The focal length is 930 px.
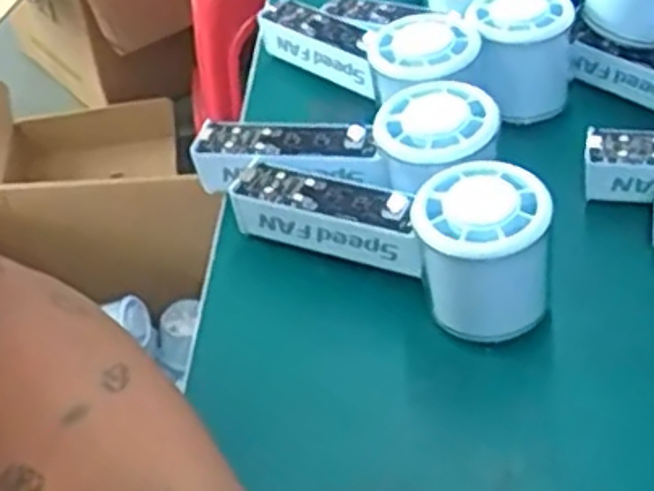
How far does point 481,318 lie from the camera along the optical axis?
0.39 meters

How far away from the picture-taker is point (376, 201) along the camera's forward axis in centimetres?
41.7

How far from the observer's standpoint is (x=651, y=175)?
43.2cm

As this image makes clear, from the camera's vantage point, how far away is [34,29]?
1.79 meters

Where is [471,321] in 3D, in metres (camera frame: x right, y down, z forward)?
(0.062, 0.032, 0.395)

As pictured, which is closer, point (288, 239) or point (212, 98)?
point (288, 239)

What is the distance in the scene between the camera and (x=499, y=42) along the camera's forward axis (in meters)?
0.47

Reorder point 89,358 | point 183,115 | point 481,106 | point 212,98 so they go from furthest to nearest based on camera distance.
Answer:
point 183,115
point 212,98
point 481,106
point 89,358

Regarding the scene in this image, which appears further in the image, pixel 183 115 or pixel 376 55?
pixel 183 115

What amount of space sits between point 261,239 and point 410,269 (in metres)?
0.08

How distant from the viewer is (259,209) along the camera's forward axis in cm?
44.1

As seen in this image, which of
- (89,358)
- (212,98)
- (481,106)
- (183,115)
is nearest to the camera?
(89,358)

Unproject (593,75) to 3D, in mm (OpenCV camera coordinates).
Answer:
(151, -96, 512)

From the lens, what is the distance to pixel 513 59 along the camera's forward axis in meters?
0.48

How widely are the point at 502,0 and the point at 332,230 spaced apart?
16.8cm

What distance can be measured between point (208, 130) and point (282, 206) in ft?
0.22

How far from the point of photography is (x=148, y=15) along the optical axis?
4.788 feet

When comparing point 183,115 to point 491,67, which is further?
point 183,115

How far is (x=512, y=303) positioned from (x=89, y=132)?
4.545ft

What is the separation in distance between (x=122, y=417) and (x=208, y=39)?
3.635 ft

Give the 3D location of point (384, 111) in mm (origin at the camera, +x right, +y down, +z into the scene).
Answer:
(27, -64, 437)

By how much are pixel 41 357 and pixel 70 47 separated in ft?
4.79

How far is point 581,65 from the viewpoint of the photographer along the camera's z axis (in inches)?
20.33
